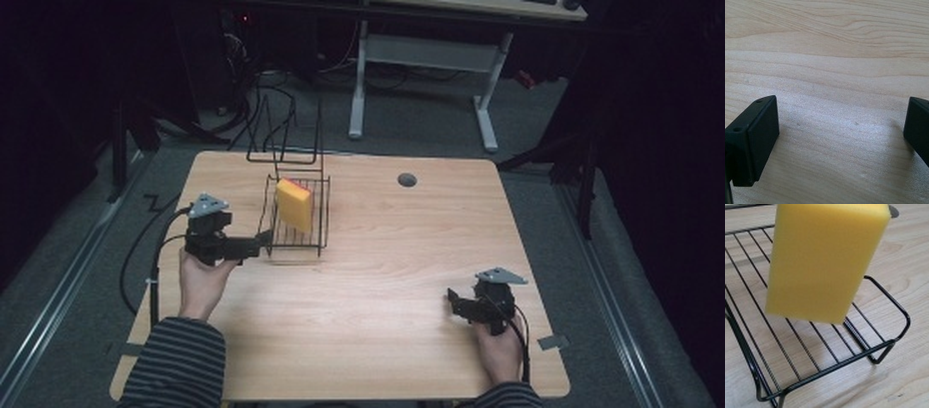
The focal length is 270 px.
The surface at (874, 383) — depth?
Roughly 10.1 inches from the viewpoint.

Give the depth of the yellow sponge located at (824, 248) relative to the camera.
Estimated at 7.1 inches.

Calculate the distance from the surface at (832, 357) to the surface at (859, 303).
About 3.3 inches, straight-line.

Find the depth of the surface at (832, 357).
Roughly 10.3 inches from the viewpoint.

